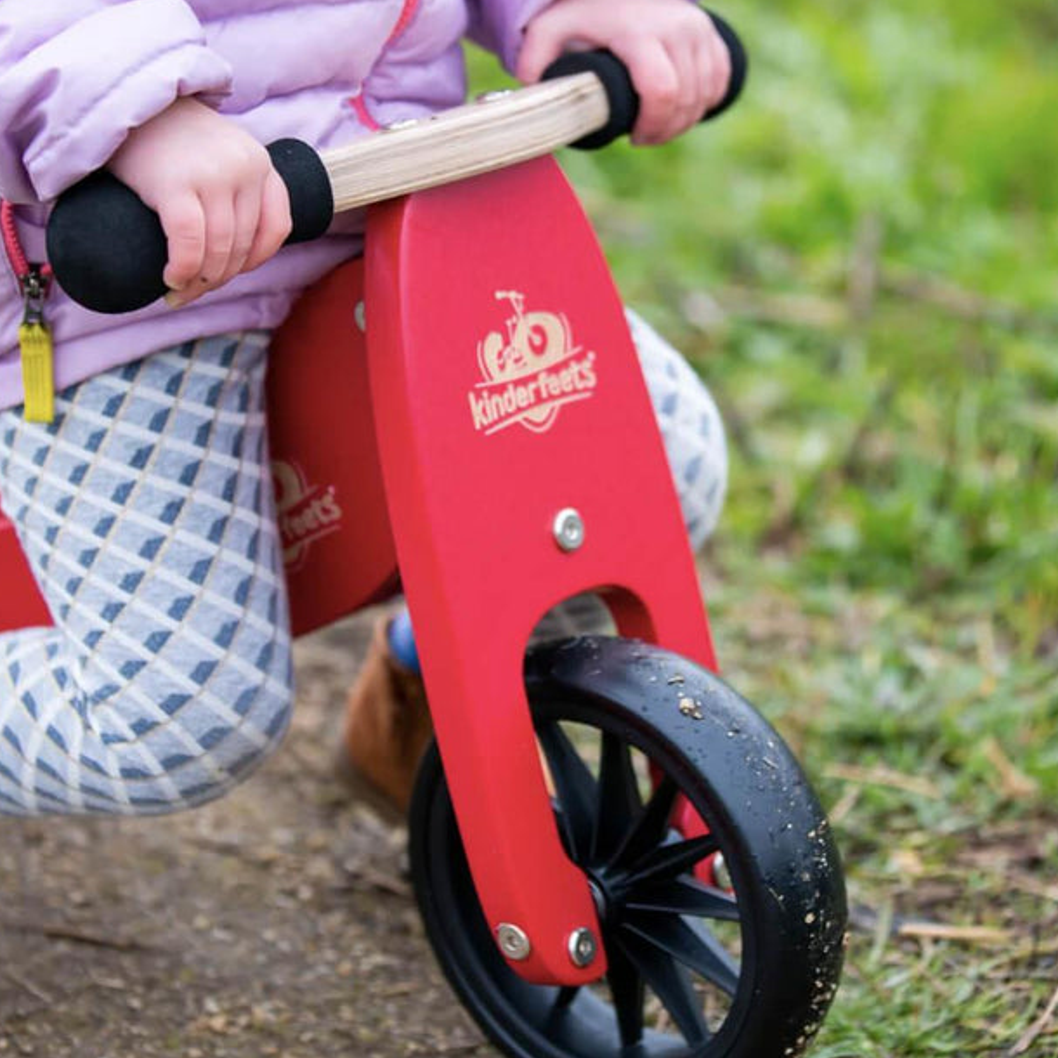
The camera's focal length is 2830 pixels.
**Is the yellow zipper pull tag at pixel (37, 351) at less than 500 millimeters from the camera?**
No.

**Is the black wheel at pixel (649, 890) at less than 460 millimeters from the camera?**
No.

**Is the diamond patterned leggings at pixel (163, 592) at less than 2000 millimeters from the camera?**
Yes.

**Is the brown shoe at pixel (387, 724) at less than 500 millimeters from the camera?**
No.

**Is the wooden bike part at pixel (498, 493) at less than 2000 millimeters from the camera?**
Yes.

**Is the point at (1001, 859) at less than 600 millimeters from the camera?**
No.

